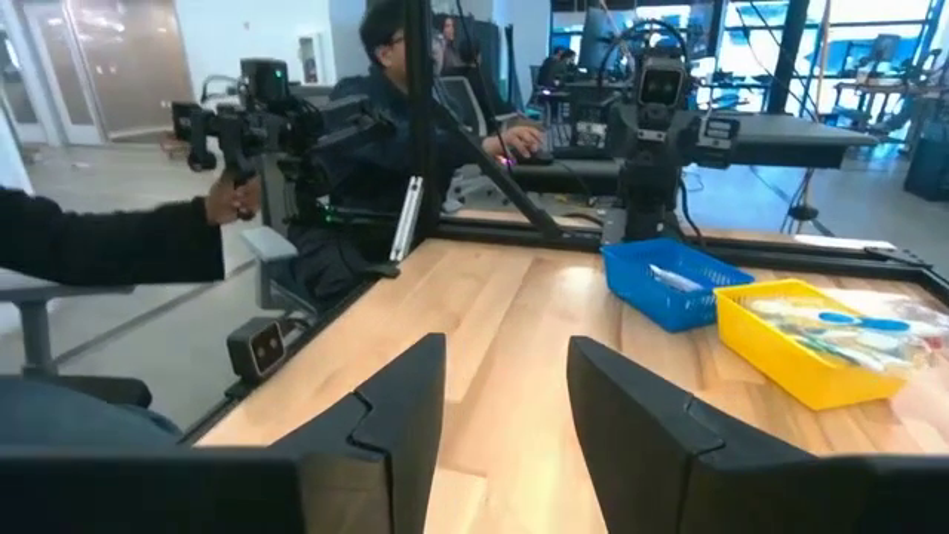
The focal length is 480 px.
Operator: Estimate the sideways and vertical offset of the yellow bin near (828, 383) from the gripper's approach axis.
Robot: Right: 0.286 meters / down: 0.172 meters.
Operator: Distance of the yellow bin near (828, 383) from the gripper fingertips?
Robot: 0.413 meters.
